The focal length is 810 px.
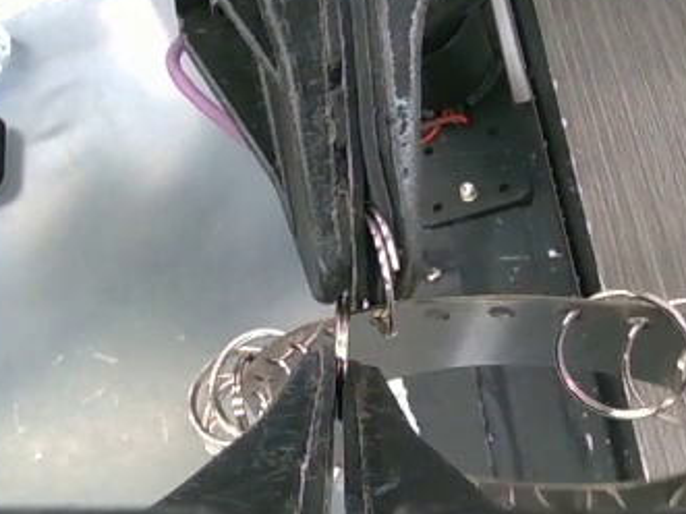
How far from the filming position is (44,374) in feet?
1.84

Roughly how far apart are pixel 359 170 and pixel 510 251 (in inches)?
12.97

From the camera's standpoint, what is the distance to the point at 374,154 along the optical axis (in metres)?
0.14

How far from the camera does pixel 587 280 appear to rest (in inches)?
17.06

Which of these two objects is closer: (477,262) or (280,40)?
(280,40)

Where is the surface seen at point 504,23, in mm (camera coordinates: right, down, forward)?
(101, -146, 510)

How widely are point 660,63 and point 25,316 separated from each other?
18.06 inches

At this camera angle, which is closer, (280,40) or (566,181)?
(280,40)

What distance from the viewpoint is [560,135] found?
0.47 meters

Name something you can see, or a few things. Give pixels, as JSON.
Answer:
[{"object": "perforated band", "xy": [517, 330]}]

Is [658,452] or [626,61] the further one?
[626,61]

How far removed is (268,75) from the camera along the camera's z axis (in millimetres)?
152

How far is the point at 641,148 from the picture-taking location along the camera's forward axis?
44.6 cm

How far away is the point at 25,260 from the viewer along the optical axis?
0.62 meters

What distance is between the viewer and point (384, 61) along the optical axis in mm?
132

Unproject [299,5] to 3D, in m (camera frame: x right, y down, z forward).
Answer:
(-0.007, -0.039, 0.128)

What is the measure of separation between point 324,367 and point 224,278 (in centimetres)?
40.0

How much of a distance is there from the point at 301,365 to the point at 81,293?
0.47 metres
